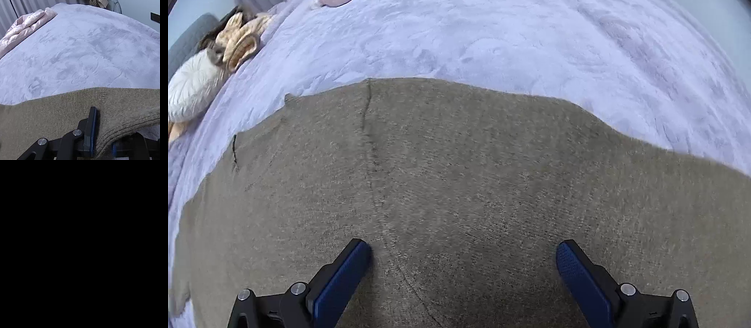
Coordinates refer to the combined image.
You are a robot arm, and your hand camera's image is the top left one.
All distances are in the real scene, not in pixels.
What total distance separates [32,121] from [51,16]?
64.4 cm

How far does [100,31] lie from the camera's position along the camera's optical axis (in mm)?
284

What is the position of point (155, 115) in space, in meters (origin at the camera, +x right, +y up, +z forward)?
(0.056, -0.028, 0.070)

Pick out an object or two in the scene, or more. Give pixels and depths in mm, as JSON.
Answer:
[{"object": "folded pink satin quilt", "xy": [19, 36], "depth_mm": 543}]

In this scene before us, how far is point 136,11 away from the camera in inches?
39.91

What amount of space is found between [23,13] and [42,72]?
5.337 feet

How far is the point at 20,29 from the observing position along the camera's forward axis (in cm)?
55.9

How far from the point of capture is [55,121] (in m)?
0.146

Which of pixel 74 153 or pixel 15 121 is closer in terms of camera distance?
pixel 74 153

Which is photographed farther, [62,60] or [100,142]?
[62,60]

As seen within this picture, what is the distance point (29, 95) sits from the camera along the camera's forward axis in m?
0.224

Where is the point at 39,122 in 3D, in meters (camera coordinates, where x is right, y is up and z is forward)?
(-0.063, -0.062, 0.157)

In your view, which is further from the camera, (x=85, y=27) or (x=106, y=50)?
(x=85, y=27)

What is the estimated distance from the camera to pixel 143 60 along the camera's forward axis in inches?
6.87

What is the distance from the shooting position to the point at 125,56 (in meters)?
0.196

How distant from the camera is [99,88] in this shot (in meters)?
0.151

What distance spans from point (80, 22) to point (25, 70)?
247 millimetres

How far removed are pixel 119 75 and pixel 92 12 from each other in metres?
0.370
